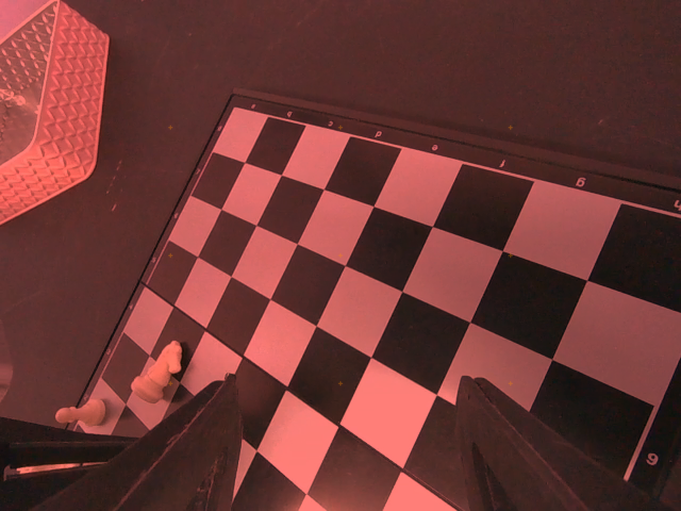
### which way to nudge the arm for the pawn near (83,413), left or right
left

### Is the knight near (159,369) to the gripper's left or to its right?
left

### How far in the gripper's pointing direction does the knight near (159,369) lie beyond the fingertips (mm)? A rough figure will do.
101

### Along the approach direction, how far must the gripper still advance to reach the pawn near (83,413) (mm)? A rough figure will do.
102

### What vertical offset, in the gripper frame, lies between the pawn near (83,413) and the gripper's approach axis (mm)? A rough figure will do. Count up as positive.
-115

